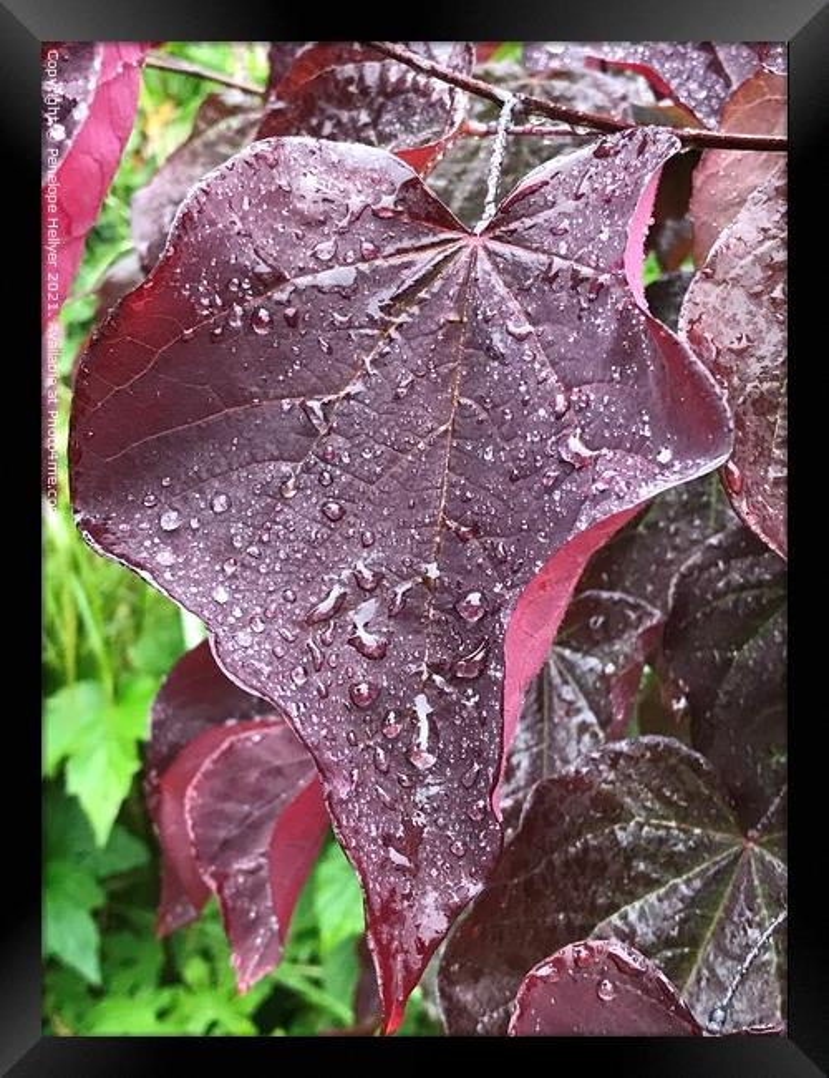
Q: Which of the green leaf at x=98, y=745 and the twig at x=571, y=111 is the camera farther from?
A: the green leaf
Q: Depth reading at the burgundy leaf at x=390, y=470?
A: 20.1 centimeters
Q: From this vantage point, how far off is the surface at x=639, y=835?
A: 25.7 centimeters
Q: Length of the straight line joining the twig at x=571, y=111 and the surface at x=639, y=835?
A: 11.0 centimeters
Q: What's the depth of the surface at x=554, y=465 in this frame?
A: 19.9 centimeters
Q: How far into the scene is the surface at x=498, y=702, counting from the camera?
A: 19.1 centimeters
